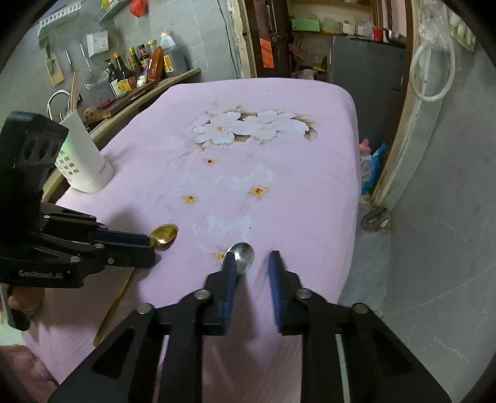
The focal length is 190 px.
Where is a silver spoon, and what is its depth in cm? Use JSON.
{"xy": [243, 252], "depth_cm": 13.1}
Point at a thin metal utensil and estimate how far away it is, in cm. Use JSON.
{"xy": [162, 237], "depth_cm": 14.9}
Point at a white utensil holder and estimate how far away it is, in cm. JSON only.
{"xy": [92, 171], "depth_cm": 21.2}
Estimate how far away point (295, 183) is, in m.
0.17
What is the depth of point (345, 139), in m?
0.21
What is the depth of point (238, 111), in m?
0.29
